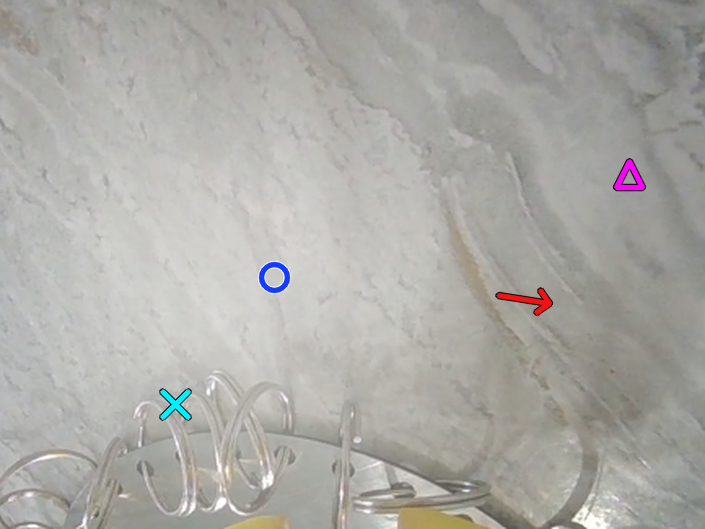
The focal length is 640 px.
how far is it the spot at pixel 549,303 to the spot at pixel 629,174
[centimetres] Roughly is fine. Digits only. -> 2
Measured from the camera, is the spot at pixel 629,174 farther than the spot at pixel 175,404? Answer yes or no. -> No.
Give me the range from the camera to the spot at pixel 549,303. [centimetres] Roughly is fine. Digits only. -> 9
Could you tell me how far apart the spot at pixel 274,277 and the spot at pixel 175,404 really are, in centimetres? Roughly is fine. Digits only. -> 4
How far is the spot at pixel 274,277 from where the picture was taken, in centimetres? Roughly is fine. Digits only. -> 11
